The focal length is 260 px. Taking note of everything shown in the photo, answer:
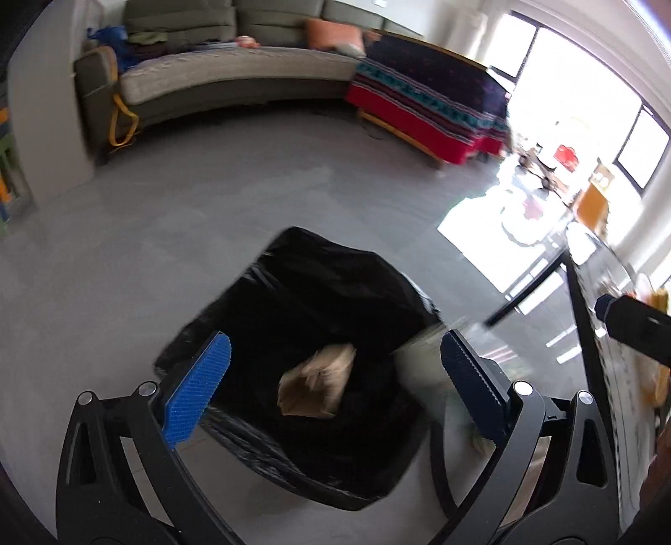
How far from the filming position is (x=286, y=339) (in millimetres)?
468

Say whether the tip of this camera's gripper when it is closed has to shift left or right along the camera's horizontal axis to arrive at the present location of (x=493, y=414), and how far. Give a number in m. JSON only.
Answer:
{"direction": "right", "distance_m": 0.051}

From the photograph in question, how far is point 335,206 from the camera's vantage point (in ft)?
2.932

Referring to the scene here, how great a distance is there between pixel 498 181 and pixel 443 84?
0.959 meters

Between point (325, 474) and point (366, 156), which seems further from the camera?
point (366, 156)

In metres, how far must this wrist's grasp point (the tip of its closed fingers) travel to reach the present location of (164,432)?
0.094

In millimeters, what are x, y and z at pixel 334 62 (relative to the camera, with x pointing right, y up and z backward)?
(-16, 1198, -1152)

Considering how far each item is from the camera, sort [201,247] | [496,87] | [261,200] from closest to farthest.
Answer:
[201,247]
[261,200]
[496,87]

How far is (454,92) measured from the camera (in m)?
0.997

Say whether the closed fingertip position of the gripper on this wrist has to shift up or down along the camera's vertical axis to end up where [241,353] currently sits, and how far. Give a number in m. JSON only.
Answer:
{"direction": "down", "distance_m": 0.114}

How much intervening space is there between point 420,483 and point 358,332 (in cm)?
38.3

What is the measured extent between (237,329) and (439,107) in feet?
4.528

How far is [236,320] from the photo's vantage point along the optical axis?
39.0 cm

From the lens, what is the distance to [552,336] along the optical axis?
73.3 cm

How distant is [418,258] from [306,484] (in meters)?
0.726

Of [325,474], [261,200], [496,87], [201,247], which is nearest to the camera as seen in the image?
[325,474]

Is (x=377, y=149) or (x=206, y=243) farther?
(x=377, y=149)

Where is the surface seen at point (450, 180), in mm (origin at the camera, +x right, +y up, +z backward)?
(646, 505, -1309)

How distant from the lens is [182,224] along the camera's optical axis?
69.8 centimetres

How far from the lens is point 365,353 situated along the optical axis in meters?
0.444

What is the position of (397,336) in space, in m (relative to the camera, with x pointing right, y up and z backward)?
(0.098, -0.109, -0.397)

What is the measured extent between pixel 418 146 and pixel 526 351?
1.199 metres

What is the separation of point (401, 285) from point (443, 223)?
73.1cm

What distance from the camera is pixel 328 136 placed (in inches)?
50.09

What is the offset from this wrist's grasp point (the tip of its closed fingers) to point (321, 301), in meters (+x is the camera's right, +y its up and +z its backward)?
(-0.027, -0.023, -0.335)

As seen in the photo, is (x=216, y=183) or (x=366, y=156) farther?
(x=366, y=156)

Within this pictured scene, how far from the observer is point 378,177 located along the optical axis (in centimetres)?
109.9
